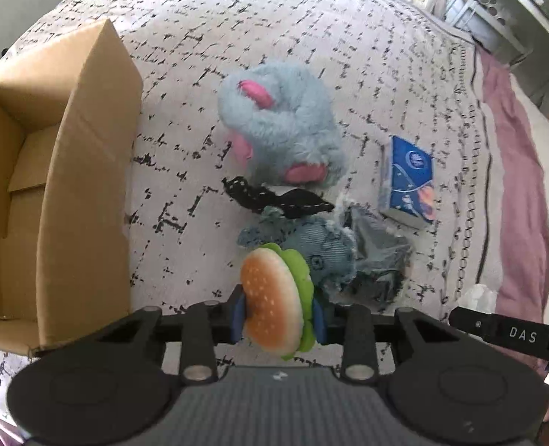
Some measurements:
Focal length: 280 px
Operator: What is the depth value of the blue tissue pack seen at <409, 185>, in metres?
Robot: 0.217 meters
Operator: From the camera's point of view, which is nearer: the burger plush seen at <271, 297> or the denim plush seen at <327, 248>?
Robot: The burger plush
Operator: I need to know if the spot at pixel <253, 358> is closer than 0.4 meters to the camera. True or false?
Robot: True
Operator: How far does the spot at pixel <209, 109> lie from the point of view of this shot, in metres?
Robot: 0.225 meters
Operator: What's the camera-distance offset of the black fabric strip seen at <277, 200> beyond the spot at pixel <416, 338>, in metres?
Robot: 0.097 meters
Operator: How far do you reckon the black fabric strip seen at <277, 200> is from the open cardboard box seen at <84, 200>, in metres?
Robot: 0.111 meters
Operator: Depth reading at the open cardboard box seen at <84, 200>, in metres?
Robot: 0.120 meters
